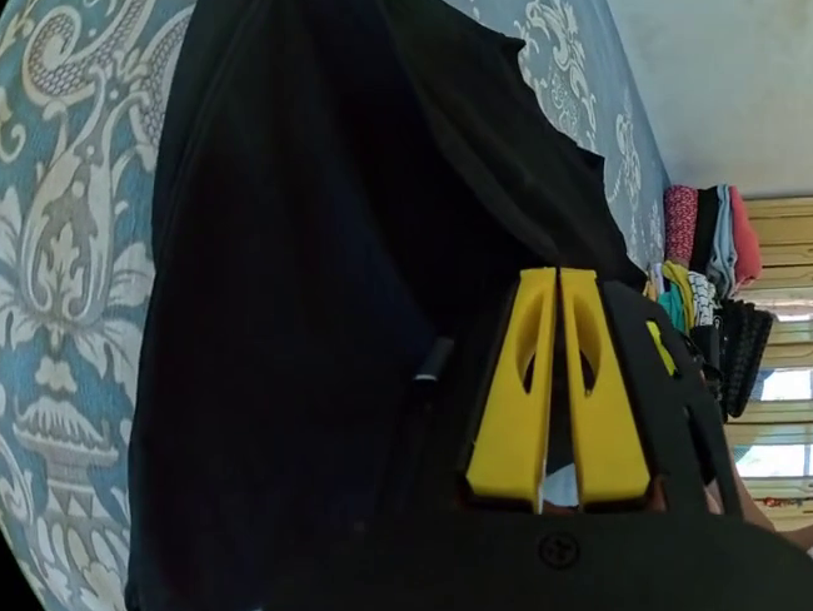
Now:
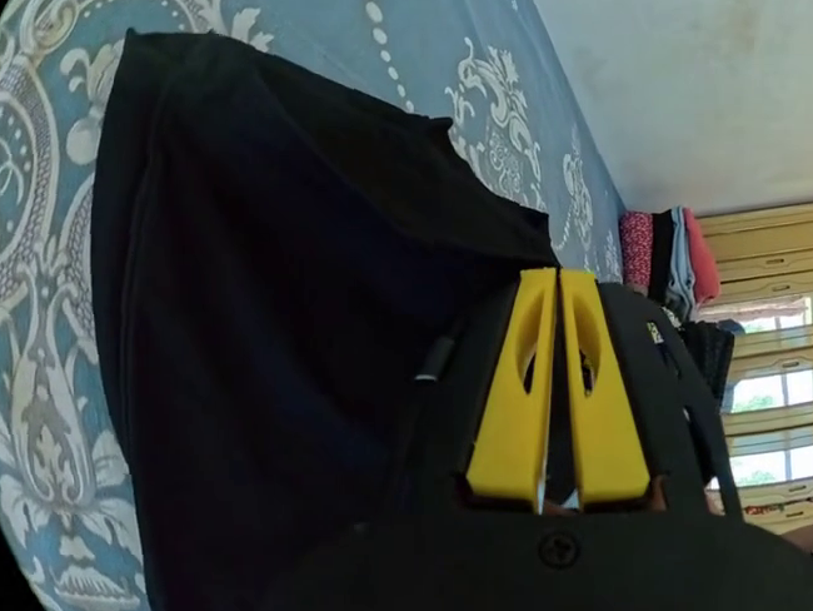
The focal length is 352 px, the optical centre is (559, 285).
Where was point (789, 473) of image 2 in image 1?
[808, 469]
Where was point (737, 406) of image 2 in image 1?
[766, 393]
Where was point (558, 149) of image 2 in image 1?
[612, 107]
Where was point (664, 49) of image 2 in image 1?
[719, 20]
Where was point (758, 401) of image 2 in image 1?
[786, 391]
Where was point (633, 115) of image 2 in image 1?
[685, 86]
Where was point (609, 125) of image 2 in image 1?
[661, 95]
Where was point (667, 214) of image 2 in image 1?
[712, 191]
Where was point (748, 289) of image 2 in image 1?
[788, 276]
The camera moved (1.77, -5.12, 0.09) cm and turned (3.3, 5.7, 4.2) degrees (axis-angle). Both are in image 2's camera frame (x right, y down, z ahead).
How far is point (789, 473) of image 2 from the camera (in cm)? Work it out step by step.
Same point in image 1: (808, 469)
Lens distortion: too large to triangulate
Depth by eye ≈ 135.1 cm
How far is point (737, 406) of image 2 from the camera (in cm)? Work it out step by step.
Same point in image 1: (766, 393)
Lens distortion: too large to triangulate
Depth by eye ≈ 154.2 cm
